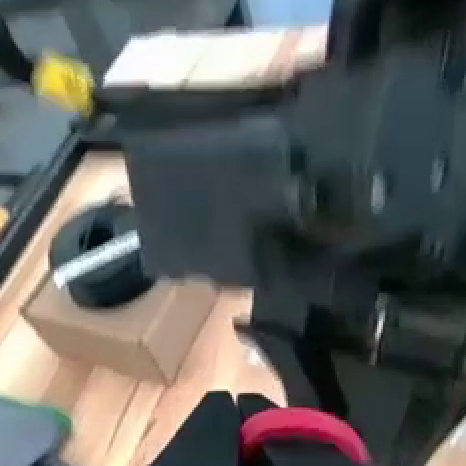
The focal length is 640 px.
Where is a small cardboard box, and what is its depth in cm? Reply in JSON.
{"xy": [133, 338], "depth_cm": 39.4}
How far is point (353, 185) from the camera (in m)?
0.115
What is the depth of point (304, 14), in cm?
216.2
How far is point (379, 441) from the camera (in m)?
0.176
